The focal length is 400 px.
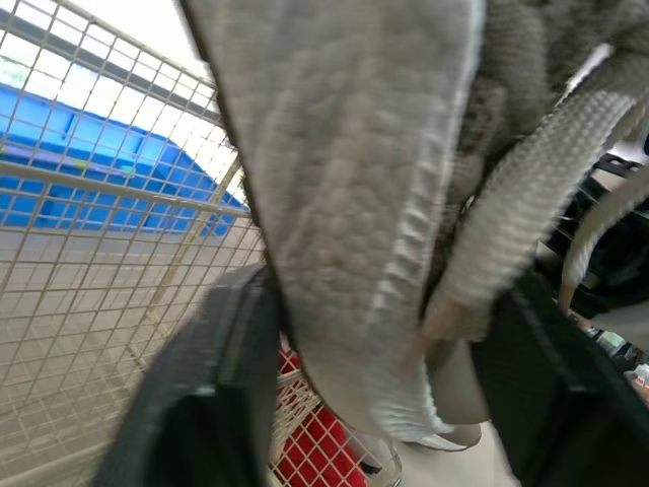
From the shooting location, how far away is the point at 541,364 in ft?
0.21

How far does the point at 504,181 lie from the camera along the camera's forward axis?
0.07 metres

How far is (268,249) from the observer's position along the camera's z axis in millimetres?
76

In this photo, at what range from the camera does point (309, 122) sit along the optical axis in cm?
6.6

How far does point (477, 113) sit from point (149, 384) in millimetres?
67

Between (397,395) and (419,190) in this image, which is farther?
(397,395)

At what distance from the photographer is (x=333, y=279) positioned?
0.07 meters

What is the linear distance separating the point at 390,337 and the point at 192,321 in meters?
0.04

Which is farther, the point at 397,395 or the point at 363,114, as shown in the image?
the point at 397,395

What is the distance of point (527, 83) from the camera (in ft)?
0.21

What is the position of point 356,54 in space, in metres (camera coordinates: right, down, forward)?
(0.005, -0.028, 0.062)

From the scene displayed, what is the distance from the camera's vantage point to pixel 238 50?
0.216 feet

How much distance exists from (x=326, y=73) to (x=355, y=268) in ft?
0.10

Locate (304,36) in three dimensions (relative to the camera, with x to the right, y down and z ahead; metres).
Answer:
(-0.003, -0.031, 0.063)

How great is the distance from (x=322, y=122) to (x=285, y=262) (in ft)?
0.09

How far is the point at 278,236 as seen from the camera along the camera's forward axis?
0.07m

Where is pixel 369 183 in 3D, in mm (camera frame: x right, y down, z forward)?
(7, -9, 65)

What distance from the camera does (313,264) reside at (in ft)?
0.24

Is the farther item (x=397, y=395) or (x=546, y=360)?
(x=397, y=395)

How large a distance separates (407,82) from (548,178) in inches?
1.11
